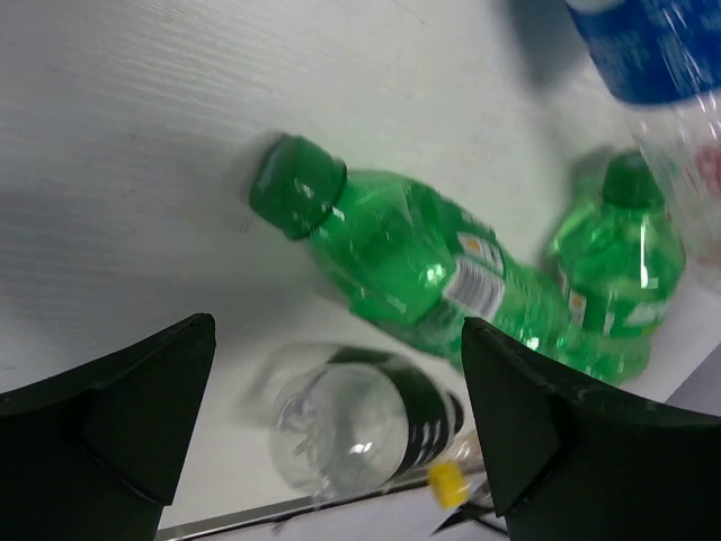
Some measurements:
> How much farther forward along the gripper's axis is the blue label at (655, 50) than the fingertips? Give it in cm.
~5.8 centimeters
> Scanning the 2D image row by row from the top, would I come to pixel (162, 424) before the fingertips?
No
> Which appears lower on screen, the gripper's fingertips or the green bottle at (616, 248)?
The gripper's fingertips
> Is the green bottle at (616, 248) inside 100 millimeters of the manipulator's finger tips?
No
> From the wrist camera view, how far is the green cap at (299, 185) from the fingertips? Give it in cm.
~4.7 centimeters
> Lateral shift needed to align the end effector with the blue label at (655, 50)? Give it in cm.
Right by 9.8 centimeters
